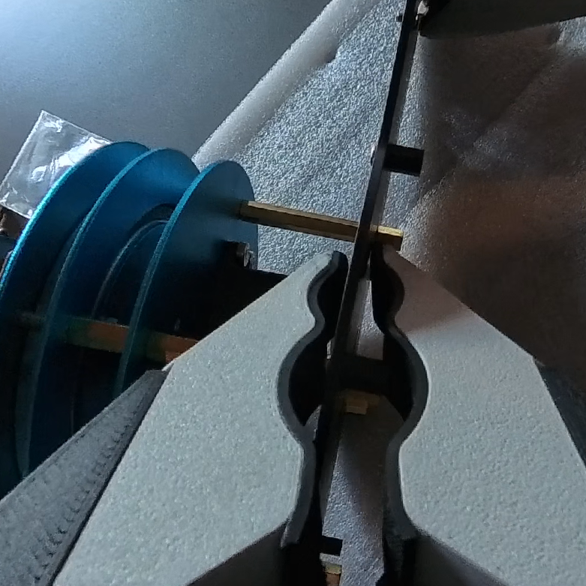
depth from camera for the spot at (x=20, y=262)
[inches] 5.2 in
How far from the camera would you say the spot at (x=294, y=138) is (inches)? 11.5 in
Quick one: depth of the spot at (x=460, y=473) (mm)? 75 mm
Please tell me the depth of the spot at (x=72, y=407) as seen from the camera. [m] 0.136 m
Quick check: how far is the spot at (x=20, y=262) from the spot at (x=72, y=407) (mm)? 32 mm
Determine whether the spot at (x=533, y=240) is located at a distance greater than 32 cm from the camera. No
